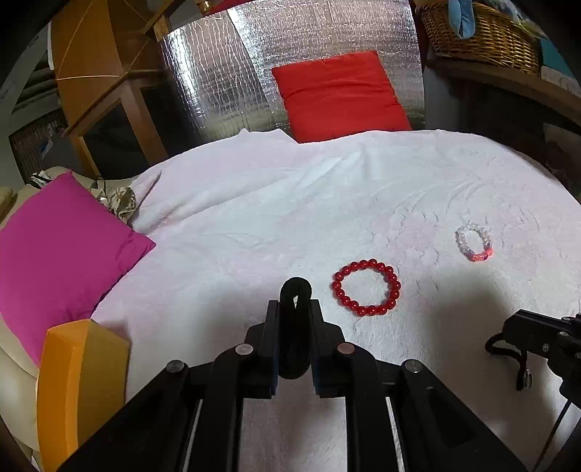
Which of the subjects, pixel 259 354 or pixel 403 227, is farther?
pixel 403 227

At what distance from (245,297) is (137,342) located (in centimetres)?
15.5

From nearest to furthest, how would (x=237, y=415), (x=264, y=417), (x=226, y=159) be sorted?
(x=237, y=415) < (x=264, y=417) < (x=226, y=159)

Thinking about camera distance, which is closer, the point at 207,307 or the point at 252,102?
the point at 207,307

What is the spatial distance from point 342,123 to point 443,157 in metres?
0.343

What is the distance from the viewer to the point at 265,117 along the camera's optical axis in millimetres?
785

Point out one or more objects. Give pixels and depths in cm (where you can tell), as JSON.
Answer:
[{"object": "cream sofa", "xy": [15, 367]}, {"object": "red cushion", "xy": [340, 96], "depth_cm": 57.9}, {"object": "wicker basket", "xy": [483, 36]}, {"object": "silver foil panel", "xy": [225, 73], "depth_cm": 63.1}, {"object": "white blanket", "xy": [291, 203], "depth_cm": 33.6}, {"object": "magenta cushion", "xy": [62, 254]}]

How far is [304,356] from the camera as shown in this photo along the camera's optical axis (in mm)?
108

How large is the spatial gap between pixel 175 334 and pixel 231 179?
32.6 cm

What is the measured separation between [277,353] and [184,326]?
17.6 cm

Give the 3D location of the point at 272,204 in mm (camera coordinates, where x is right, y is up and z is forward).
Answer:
(-29, 71, 352)

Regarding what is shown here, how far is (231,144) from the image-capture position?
1.583 ft

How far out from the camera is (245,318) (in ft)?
0.677

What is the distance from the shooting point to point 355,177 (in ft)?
1.138

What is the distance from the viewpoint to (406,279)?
0.190 metres

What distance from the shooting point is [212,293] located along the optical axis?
0.787ft

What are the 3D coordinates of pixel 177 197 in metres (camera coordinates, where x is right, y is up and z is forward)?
(-0.251, 0.114, 0.439)

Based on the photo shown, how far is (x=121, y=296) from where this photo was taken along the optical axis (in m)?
0.284
